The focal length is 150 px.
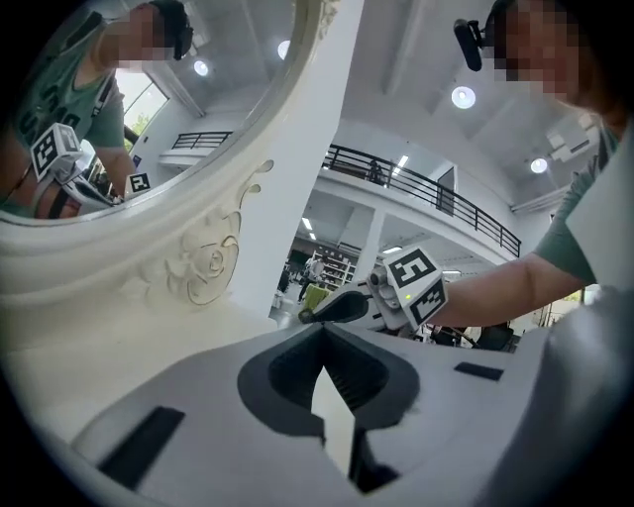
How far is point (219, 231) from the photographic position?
0.21 metres

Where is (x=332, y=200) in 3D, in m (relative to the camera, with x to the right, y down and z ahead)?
(0.287, -1.079, 3.033)

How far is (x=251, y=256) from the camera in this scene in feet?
1.20

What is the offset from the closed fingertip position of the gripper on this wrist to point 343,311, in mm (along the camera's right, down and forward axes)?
(34, 48, 131)

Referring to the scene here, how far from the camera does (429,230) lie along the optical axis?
2590 mm

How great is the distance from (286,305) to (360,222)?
2531 mm

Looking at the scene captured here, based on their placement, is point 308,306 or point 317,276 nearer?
point 308,306

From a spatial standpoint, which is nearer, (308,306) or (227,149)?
(227,149)

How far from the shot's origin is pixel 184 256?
0.525ft

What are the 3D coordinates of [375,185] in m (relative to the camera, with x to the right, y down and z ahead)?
(1.109, -1.285, 2.658)

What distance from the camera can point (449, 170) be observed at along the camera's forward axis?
3.37 m

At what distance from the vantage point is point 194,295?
191 millimetres

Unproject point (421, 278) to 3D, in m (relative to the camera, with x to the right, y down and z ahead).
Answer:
(0.124, 0.033, 0.158)

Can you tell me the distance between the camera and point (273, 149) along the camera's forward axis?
268mm

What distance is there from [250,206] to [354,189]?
9.233 feet

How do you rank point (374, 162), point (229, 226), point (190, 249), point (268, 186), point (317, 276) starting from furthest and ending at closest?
point (317, 276) → point (374, 162) → point (268, 186) → point (229, 226) → point (190, 249)

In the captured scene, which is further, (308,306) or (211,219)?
(308,306)

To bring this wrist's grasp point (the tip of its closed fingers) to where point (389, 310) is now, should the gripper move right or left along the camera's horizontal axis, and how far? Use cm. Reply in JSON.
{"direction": "right", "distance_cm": 8.8}

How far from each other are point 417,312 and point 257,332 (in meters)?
0.27

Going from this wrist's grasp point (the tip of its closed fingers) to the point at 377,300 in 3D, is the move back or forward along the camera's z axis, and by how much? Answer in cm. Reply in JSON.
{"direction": "forward", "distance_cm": 9.0}

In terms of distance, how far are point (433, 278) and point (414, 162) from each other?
219.73 inches

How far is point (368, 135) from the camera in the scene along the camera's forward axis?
12.270 ft

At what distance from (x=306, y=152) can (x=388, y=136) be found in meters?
4.69

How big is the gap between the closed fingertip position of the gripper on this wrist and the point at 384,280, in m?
0.13

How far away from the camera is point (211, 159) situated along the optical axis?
0.559 ft

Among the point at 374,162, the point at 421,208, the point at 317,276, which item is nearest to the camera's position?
the point at 421,208

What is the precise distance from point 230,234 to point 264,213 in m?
0.13
